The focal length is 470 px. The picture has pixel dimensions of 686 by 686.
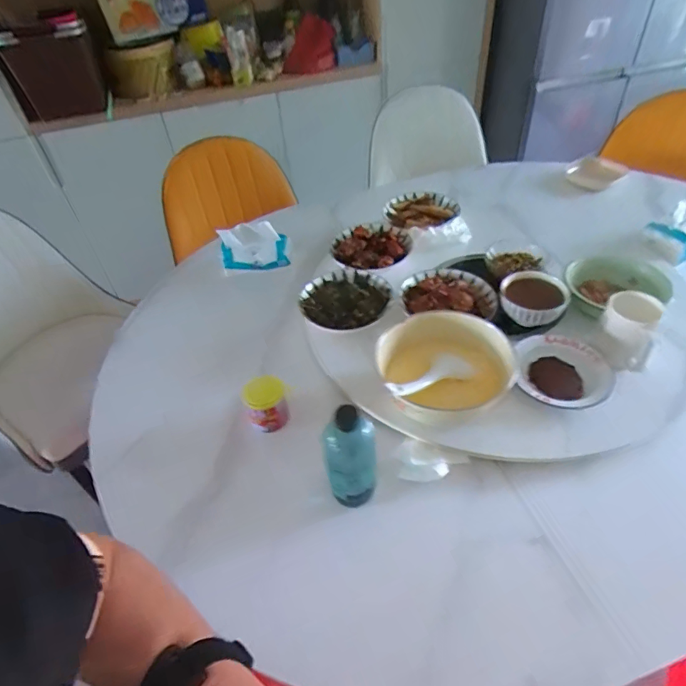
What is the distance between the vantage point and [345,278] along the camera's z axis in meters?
0.952

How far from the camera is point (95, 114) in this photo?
5.775ft

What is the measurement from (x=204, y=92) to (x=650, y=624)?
2.023 m

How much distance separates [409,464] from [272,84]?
1.717 m

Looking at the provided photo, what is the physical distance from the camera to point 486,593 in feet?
1.884

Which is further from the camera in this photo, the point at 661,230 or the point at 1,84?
the point at 1,84

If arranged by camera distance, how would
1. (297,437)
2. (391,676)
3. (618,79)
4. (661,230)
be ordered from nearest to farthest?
(391,676)
(297,437)
(661,230)
(618,79)

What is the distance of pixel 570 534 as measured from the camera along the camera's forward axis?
60.0 cm

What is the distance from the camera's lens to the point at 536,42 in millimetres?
1836

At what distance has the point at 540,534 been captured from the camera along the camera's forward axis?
1.992 feet

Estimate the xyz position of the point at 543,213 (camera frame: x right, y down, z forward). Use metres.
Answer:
(0.559, -0.360, 1.298)

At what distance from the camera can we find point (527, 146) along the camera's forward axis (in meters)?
1.952

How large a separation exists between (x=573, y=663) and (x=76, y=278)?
183.2 cm

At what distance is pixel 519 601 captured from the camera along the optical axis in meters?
0.564

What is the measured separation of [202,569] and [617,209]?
131.2cm

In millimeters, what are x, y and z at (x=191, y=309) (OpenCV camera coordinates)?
(-398, -88, 1222)

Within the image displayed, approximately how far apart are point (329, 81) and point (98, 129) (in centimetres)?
97.7

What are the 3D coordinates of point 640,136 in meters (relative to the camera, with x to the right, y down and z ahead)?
(1.009, -0.701, 1.578)

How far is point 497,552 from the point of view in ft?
1.975

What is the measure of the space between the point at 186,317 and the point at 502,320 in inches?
30.96

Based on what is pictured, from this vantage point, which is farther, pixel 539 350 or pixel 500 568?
pixel 539 350

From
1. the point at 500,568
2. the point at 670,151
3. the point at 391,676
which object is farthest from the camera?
the point at 670,151

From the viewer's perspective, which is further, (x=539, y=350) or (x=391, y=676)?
(x=539, y=350)
